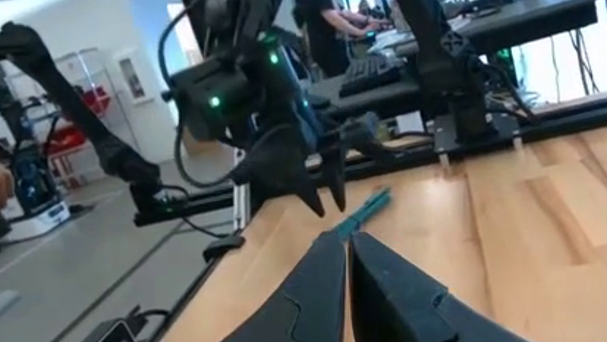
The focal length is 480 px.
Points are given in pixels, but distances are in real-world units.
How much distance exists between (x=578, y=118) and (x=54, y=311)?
2771 millimetres

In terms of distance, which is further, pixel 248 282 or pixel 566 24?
pixel 566 24

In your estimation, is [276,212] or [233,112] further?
[276,212]

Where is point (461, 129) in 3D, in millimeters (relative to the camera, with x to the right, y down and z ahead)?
(241, -63, 726)

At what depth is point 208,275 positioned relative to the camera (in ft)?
2.03

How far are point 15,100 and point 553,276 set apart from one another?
474.8cm

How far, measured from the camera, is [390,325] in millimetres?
79

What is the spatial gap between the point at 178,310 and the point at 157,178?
0.38 m

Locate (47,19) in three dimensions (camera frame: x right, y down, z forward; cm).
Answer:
(-265.0, -156.5, 488.0)

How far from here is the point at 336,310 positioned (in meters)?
0.07

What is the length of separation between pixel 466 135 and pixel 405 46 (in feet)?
1.35

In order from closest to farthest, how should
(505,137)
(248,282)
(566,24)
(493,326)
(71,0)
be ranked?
(493,326), (248,282), (505,137), (566,24), (71,0)

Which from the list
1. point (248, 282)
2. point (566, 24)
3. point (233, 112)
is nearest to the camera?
point (233, 112)

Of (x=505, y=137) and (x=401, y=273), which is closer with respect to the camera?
(x=401, y=273)

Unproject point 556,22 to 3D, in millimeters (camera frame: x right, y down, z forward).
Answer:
(577, -338, 1076)

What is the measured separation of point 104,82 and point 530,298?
536.3 cm

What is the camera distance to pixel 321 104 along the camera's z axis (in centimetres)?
109.9

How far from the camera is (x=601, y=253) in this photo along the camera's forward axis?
0.41 m

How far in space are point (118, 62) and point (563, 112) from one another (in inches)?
202.30

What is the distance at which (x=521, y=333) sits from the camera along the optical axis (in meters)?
0.35

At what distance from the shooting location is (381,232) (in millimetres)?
578

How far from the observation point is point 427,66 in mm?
693

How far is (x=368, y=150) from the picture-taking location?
77.6 centimetres
